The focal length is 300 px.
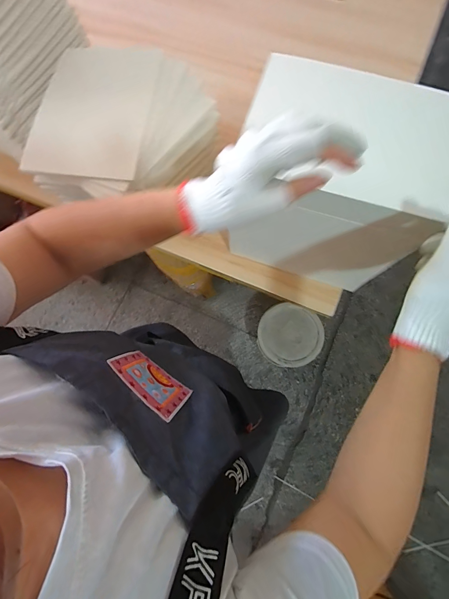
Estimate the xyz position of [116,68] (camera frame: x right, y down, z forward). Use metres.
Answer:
(-0.179, -0.383, 0.505)

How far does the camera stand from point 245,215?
0.288 m

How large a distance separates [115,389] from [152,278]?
1237mm

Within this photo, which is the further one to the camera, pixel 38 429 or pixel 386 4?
pixel 386 4

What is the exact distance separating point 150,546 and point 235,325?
4.020 ft

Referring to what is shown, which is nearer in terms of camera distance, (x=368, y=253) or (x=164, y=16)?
(x=368, y=253)

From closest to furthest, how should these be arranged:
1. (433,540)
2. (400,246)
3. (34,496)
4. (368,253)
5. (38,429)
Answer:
(34,496), (38,429), (400,246), (368,253), (433,540)

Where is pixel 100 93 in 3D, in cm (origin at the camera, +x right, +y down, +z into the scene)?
(-20.4, -33.8, 50.1)

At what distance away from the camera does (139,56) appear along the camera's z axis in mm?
502

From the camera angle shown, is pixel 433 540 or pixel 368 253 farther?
pixel 433 540

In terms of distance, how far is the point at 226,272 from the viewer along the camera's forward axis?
63.6 centimetres

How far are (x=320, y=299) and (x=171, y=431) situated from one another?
44.0 cm

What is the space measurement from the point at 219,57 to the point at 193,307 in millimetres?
940

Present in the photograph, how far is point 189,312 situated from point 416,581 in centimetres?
132.5

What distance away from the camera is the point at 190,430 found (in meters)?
0.284

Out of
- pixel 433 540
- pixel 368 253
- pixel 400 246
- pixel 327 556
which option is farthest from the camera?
pixel 433 540

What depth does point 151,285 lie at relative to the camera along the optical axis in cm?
146.2

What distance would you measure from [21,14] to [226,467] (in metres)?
0.765

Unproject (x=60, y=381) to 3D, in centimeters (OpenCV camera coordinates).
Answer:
(-12.7, 6.4, 23.6)

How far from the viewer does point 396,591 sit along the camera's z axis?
1.055 m

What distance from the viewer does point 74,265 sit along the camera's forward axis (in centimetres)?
34.4

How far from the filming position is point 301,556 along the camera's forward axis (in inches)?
9.39

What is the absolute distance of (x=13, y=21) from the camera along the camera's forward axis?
513mm
